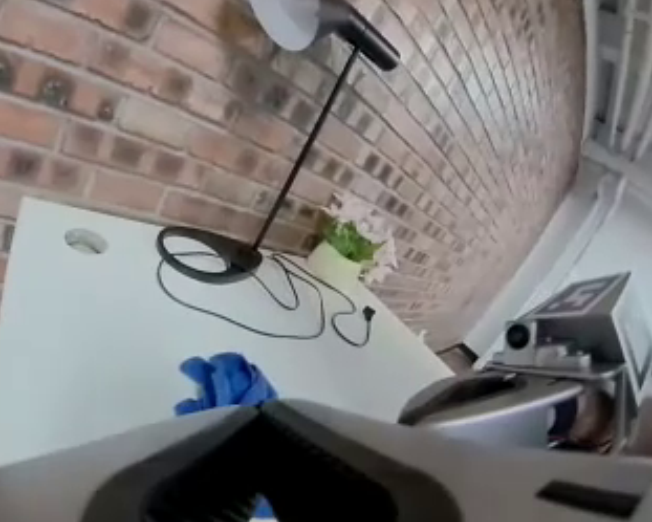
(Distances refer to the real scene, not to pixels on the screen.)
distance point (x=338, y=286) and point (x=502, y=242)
~69.7 inches.

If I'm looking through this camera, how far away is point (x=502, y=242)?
~81.5 inches.

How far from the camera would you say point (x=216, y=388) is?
~10.2 inches.

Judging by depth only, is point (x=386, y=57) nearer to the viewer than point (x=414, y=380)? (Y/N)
Y.

